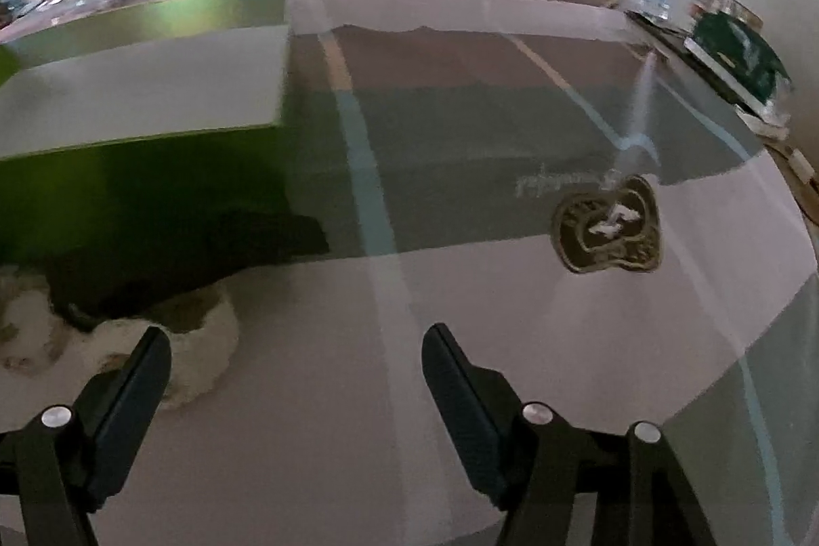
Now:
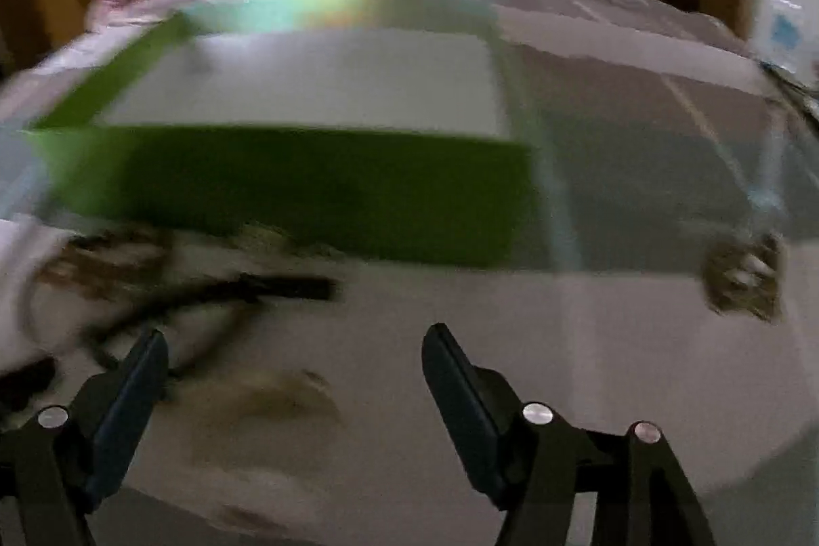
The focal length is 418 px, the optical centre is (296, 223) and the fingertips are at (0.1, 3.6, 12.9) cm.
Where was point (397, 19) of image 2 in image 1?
[215, 15]
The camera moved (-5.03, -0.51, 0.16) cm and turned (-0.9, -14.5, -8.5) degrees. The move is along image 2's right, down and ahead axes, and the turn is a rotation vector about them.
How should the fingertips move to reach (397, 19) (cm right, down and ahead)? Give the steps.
In image 1: (215, 15)
Lens distortion: too large to triangulate
Depth by eye ≈ 29.3 cm
Right of the camera ≈ 7.9 cm
Down from the camera ≈ -16.0 cm
From the fingertips = (right, down, depth) - fingertips = (7.9, -16.0, 29.3) - (0.1, 3.6, 12.9) = (7.8, -19.6, 16.4) cm
Between the fingers? no
